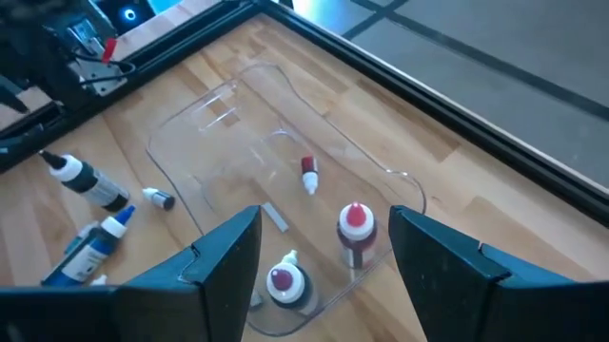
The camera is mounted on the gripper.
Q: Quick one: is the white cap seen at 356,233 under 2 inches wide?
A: Yes
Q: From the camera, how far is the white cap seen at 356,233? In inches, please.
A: 9.5
